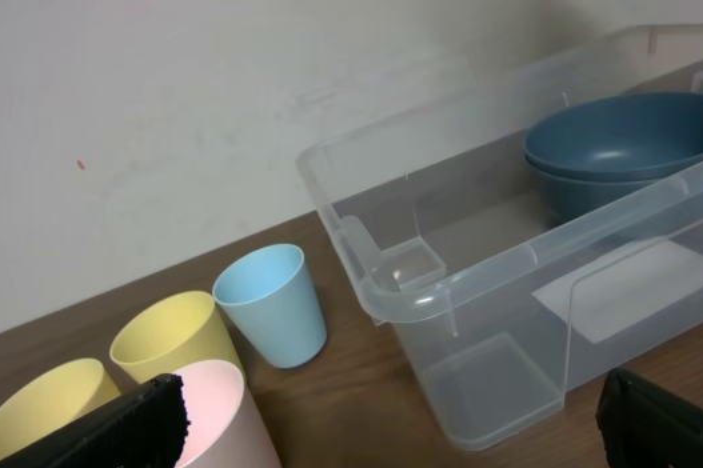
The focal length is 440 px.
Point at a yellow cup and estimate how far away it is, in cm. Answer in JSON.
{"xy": [176, 322], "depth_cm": 34.7}
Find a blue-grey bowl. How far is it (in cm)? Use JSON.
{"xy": [630, 138], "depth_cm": 43.6}
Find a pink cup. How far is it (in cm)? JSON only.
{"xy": [227, 452], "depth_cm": 21.7}
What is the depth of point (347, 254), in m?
0.22
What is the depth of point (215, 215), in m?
0.59
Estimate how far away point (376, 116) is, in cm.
58.8
